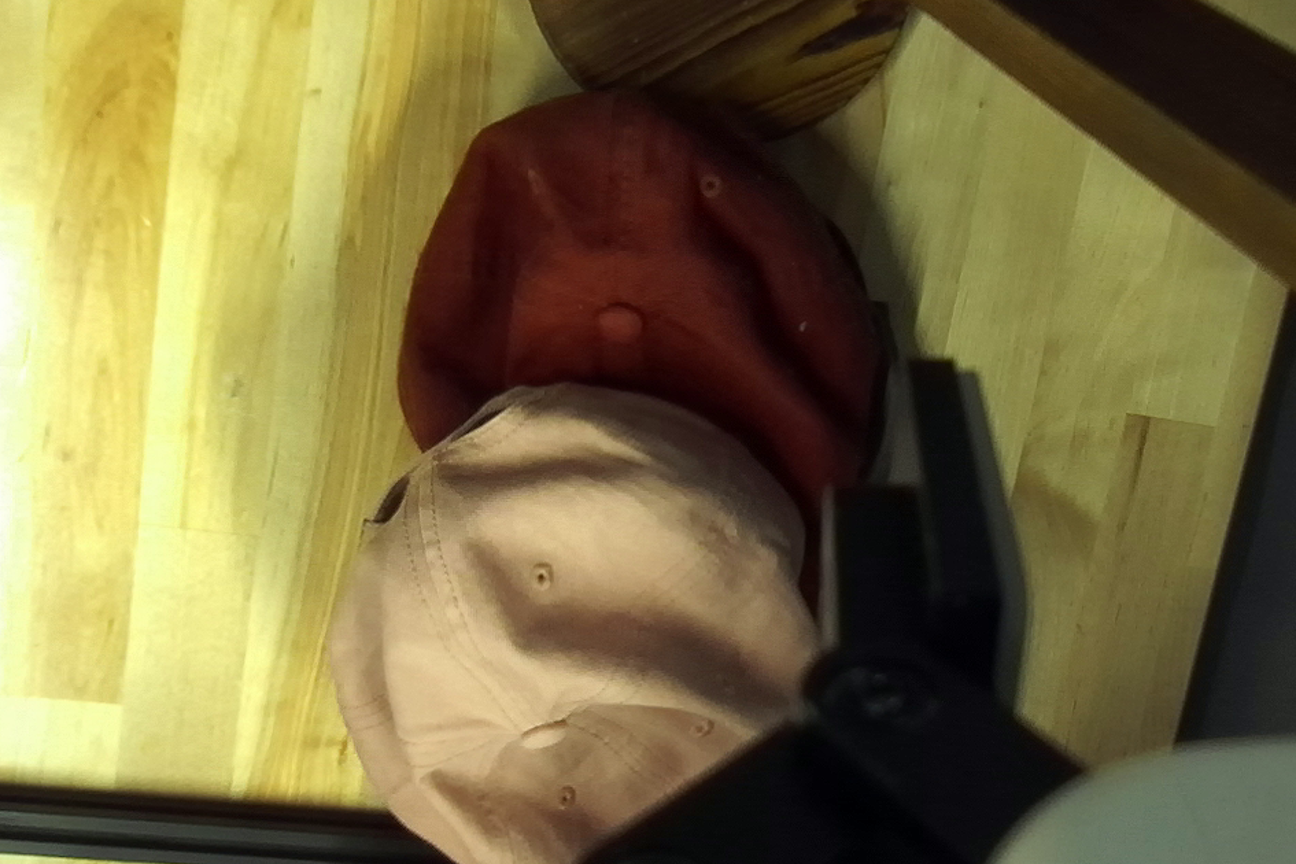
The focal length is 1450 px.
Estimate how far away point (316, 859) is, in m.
0.624
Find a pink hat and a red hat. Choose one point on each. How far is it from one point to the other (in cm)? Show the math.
Pink hat: pixel (571, 637), depth ≈ 46.0 cm
Red hat: pixel (635, 266), depth ≈ 48.9 cm
Offset in the image plane ≈ 12.3 cm
Depth offset = 48.9 − 46.0 = 2.9 cm
Straight-line distance = √(offset in the image plane² + depth offset²) = √(12.3² + 2.9²) = 12.6 cm
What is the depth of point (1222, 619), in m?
0.703
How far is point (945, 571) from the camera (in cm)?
11.1
